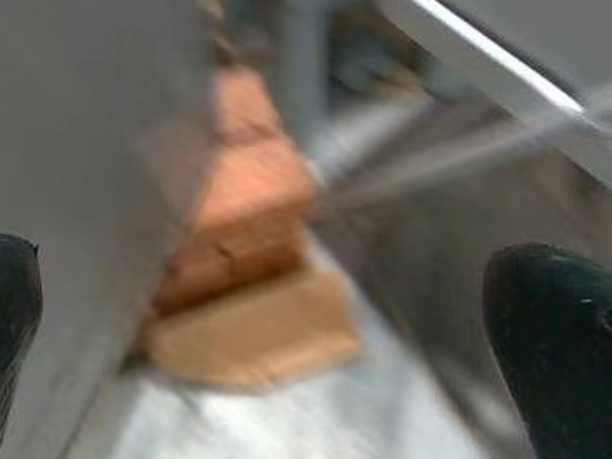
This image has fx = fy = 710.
- the surface at (x=281, y=404) camera range: 0.821 meters
- less depth (the surface at (x=422, y=38) vs the surface at (x=325, y=32)): the surface at (x=422, y=38)
- the surface at (x=593, y=295) range from camera: 0.080 meters
- distance from camera to the surface at (x=481, y=444): 0.801 meters
- Euclidean the surface at (x=481, y=444)–the surface at (x=281, y=404): 0.225 meters
